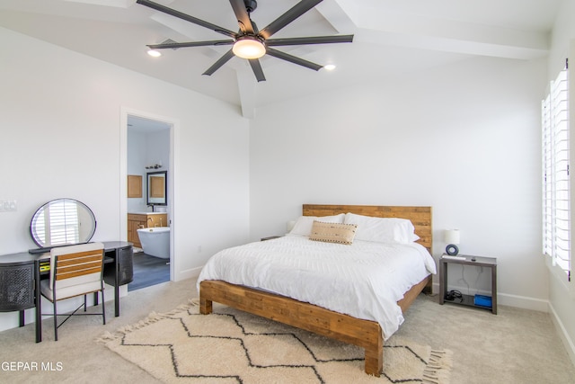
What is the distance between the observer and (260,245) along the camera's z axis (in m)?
3.43

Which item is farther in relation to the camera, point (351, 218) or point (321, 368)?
point (351, 218)

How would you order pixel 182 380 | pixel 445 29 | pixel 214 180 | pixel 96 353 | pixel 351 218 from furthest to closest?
1. pixel 214 180
2. pixel 351 218
3. pixel 445 29
4. pixel 96 353
5. pixel 182 380

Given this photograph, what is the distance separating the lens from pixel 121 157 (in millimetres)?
3805

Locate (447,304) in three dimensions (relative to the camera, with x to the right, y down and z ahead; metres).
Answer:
(1.85, 1.29, 3.40)

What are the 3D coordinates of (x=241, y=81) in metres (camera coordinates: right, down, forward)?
(-0.67, -1.59, 4.25)

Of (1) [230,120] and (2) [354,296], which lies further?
(1) [230,120]

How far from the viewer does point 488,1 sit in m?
2.55

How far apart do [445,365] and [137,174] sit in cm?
721

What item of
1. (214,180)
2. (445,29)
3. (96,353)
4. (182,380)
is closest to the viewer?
(182,380)

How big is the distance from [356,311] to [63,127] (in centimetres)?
359

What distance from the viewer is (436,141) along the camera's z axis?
3.84 m

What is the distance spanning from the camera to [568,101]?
2.25 meters

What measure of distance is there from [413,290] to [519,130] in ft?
7.16

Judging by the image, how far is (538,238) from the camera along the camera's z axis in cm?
322

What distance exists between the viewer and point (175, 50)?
3.39 metres

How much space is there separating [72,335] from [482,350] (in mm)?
3588

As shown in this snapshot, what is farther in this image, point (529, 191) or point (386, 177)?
point (386, 177)

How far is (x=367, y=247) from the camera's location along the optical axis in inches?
130

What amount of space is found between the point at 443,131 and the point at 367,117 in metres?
1.07

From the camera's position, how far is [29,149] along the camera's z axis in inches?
120

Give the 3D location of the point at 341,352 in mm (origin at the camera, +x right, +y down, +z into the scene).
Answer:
(437, 1284, 2371)

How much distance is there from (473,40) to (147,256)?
6.36 m
